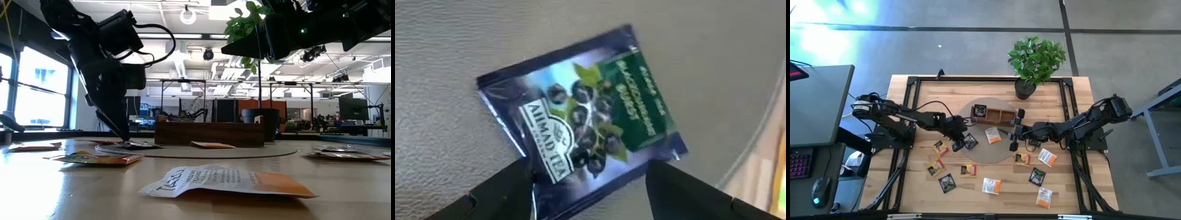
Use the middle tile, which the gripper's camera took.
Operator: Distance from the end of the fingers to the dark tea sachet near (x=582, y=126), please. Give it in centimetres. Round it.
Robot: 2
